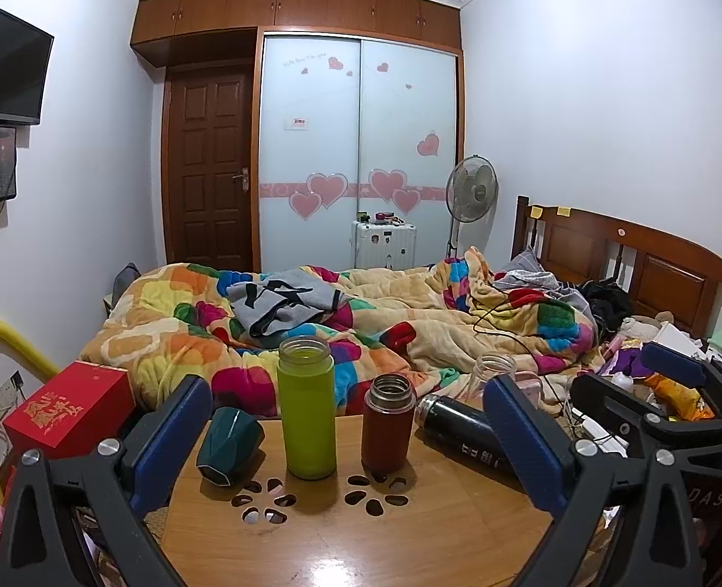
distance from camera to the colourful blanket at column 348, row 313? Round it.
38 inches.
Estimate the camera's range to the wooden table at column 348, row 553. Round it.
10 inches.
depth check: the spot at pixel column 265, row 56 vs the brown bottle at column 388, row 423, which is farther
The spot at pixel column 265, row 56.
